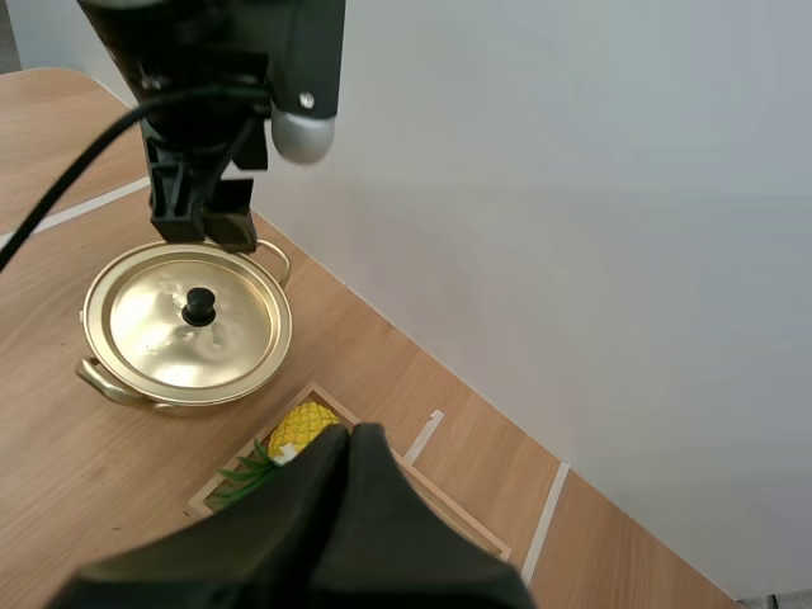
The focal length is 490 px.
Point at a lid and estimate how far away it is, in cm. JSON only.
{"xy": [187, 320], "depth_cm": 42.1}
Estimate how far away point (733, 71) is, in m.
0.313
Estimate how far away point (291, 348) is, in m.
0.538
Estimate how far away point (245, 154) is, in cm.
27.8
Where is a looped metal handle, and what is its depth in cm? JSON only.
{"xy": [269, 246], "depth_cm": 49.3}
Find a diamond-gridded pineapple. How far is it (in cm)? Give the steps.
Pixel: (306, 421)
Edge pixels: (269, 453), (325, 408)
Span in the image = √((325 − 269)² + (453 − 408)²) = 72 px
True span ≈ 6.1 cm
Distance from the camera = focal length × true span / span in the image = 490 × 6.1 / 72 = 41.5 cm
